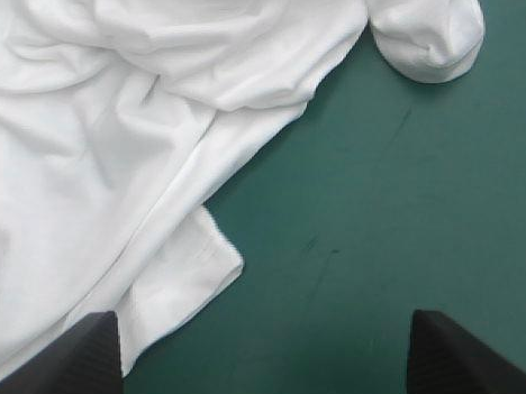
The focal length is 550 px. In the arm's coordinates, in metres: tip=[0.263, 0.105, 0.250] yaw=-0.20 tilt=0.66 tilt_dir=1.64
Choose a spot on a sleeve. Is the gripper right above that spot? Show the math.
Sleeve: at (436, 30)
Going straight down, the gripper lands at: (318, 356)
Gap right in the image ≈ 0.063 m
Gap up in the image ≈ 0.163 m
Image right, in the arm's axes = (cos(yaw), sin(yaw)) = (cos(-0.20), sin(-0.20)) = (0.980, -0.199)
Image up, in the arm's axes = (-sin(yaw), cos(yaw)) = (0.199, 0.980)
Move = gap right × image right + gap up × image up = 0.063 × (0.980, -0.199) + 0.163 × (0.199, 0.980) = (0.094, 0.147) m
Goal = tip + move = (0.263, 0.105) + (0.094, 0.147) = (0.357, 0.252) m
Distance to move = √(0.094² + 0.147²) = 0.174 m
Lined up (within 0.02 m)? 0.174 ≥ 0.02, so no
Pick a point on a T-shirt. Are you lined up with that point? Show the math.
T-shirt: at (120, 130)
Going straight down, the gripper lands at: (318, 356)
Gap right in the image ≈ -0.109 m
Gap up in the image ≈ 0.122 m
Image right, in the arm's axes = (cos(yaw), sin(yaw)) = (cos(-0.20), sin(-0.20)) = (0.980, -0.199)
Image up, in the arm's axes = (-sin(yaw), cos(yaw)) = (0.199, 0.980)
Move = gap right × image right + gap up × image up = -0.109 × (0.980, -0.199) + 0.122 × (0.199, 0.980) = (-0.083, 0.141) m
Goal = tip + move = (0.263, 0.105) + (-0.083, 0.141) = (0.180, 0.246) m
Distance to move = √((-0.083)² + 0.141²) = 0.164 m
Lined up (within 0.02 m)? 0.164 ≥ 0.02, so no
